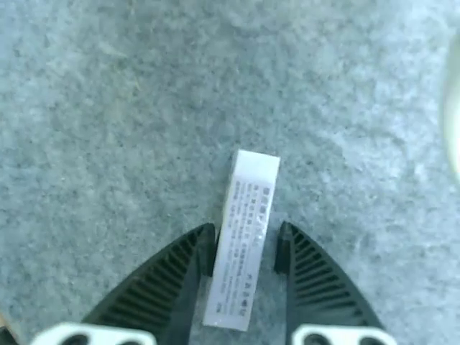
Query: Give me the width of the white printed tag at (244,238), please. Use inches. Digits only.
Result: 0.6
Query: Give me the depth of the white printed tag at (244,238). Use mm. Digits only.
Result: 114
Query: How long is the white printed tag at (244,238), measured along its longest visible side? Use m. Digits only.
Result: 0.065
